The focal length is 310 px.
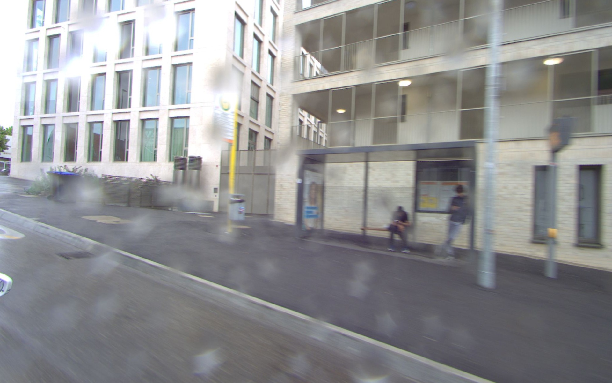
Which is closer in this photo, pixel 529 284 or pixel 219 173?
pixel 529 284

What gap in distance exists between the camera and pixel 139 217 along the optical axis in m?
9.89

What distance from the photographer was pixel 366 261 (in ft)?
22.2

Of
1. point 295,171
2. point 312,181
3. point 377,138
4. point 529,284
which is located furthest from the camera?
point 295,171

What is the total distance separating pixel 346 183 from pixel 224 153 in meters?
12.2

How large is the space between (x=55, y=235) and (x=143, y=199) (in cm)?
842

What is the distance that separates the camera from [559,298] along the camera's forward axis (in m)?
5.43

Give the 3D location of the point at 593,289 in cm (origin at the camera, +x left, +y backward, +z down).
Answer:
(-565, -622, 170)

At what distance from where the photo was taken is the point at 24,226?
7453mm

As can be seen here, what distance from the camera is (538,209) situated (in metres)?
10.6

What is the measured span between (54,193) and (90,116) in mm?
17273

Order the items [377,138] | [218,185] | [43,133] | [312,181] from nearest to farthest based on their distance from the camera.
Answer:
[312,181], [377,138], [218,185], [43,133]

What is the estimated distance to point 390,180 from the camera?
1120 cm

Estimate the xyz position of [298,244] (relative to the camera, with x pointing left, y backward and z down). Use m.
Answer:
(0.24, -8.04, 1.10)

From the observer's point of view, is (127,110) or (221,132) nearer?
(221,132)

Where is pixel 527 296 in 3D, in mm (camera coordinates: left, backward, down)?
(-3722, -5315, 1565)

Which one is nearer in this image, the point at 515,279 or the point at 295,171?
the point at 515,279

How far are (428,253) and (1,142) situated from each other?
69.0 meters

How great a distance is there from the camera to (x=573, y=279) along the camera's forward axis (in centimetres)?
690

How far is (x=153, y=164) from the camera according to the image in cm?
2317

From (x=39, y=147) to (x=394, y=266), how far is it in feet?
108

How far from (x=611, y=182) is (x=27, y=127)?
39286mm

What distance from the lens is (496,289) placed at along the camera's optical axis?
18.0 ft
